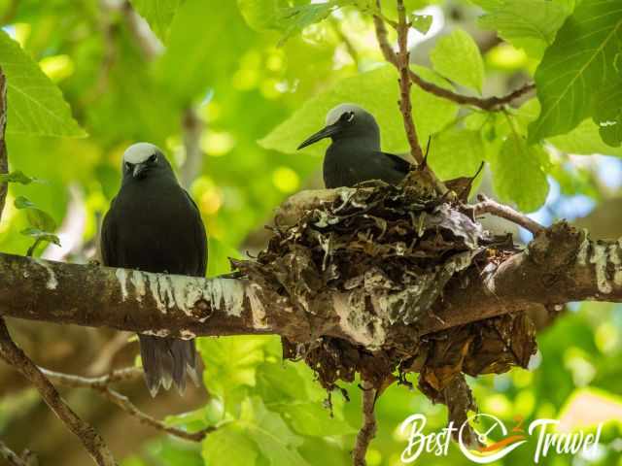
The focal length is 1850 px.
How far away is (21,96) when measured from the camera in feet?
24.4

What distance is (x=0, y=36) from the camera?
721 cm

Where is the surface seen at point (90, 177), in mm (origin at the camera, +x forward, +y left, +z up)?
(16328, 1940, 492)

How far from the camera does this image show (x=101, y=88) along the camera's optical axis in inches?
572

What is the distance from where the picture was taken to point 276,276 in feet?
22.5

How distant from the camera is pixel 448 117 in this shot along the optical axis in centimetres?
847

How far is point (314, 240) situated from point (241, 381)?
61.4 inches

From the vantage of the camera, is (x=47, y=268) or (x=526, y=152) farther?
(x=526, y=152)

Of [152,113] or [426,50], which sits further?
[152,113]

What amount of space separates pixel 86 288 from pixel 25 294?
245 mm

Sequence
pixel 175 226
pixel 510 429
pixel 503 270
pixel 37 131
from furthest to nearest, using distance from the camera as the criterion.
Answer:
pixel 510 429 → pixel 175 226 → pixel 37 131 → pixel 503 270

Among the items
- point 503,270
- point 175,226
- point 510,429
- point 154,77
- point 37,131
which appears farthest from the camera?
point 154,77

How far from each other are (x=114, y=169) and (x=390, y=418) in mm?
3988

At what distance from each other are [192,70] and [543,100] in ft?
26.3

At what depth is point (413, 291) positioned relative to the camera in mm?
6734

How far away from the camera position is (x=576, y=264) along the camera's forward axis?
5789 millimetres

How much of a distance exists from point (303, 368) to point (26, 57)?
7.92 ft

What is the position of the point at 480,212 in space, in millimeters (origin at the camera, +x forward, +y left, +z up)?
(6828, -625, 77)

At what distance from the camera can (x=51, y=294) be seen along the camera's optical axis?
621cm

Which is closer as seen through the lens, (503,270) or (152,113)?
(503,270)

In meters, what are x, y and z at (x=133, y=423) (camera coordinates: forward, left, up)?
(15.02, 1.44, -1.55)

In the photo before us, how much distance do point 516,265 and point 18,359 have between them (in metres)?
1.95

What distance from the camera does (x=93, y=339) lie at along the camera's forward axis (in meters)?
14.6
